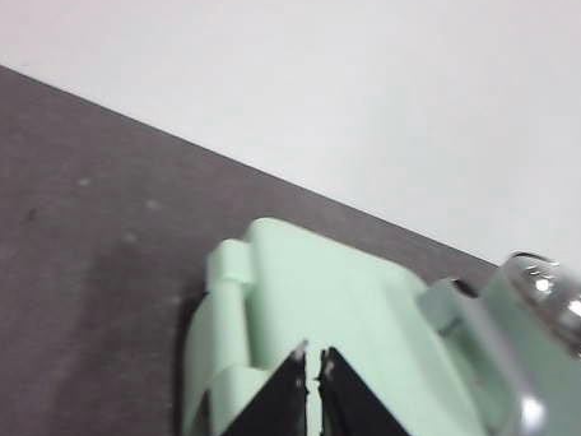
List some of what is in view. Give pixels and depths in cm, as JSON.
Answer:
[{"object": "grill cover", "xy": [329, 305], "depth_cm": 37.6}]

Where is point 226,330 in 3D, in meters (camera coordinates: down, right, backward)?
(0.065, -0.037, -0.333)

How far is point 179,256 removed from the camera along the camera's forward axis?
1.658ft

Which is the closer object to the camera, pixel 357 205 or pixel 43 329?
pixel 43 329

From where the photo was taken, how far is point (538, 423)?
1.042 ft

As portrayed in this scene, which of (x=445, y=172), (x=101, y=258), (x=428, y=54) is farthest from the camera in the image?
(x=445, y=172)

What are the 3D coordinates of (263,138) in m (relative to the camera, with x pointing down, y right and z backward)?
(-0.104, -0.035, -0.755)

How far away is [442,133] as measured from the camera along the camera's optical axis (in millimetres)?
793

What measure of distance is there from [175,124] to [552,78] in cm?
50.4

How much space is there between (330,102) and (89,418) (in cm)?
51.8

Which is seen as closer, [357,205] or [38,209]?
[38,209]

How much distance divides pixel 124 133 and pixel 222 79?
0.134 m

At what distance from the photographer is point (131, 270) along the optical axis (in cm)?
45.7

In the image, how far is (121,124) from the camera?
2.235 ft

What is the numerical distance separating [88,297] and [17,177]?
14.7cm

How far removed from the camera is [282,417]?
9.0 cm

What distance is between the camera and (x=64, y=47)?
66.0cm

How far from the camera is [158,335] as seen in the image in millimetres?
409
